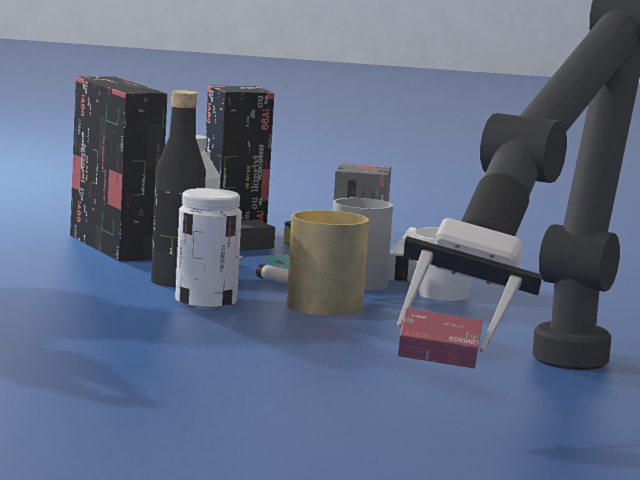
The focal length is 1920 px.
* **real distance the mug located at (327, 262) to the box located at (116, 165):** 0.37 m
* **camera range to the box located at (116, 165):** 2.41 m
* **d(the spot at (587, 291), the spot at (7, 426)):** 0.65 m
* **sensor-to-mug located at (327, 262) distance:** 2.18 m
* **the spot at (106, 411) vs the spot at (612, 367) nearer:** the spot at (106, 411)
